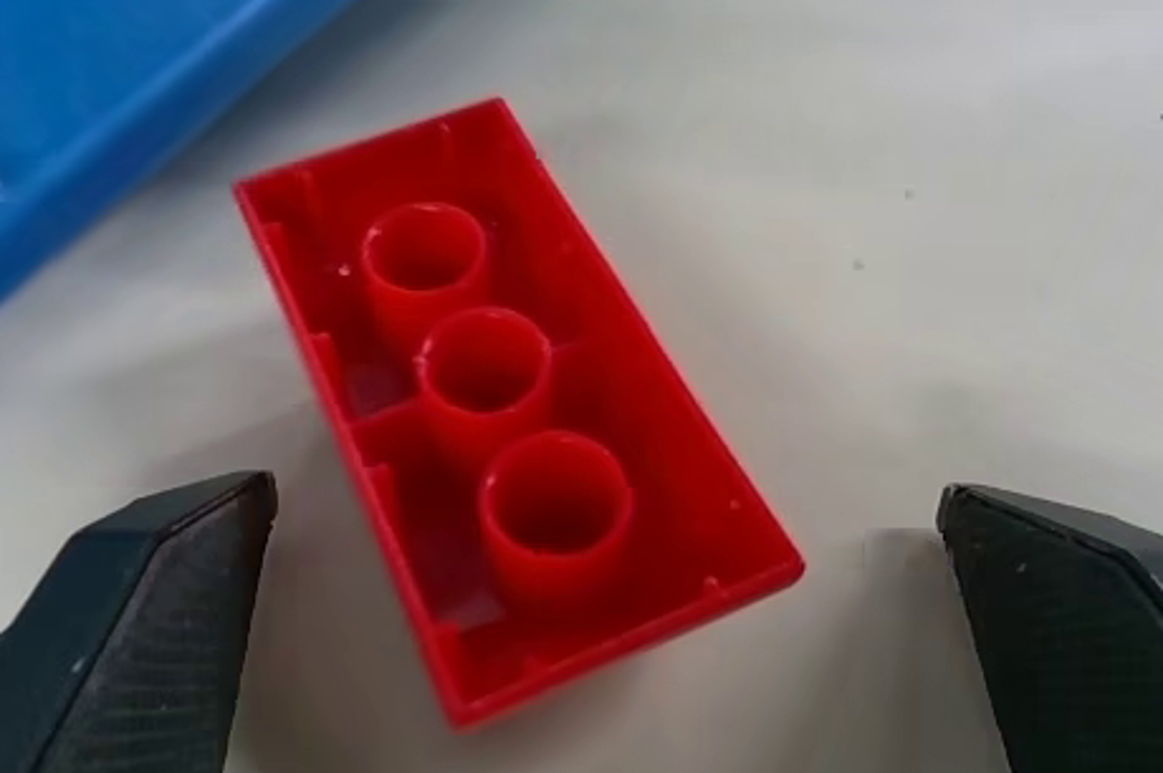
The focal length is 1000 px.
How wide must the gripper open to fit around the red block at pixel (567, 516)? Round it.
Answer: 3 cm, roughly.
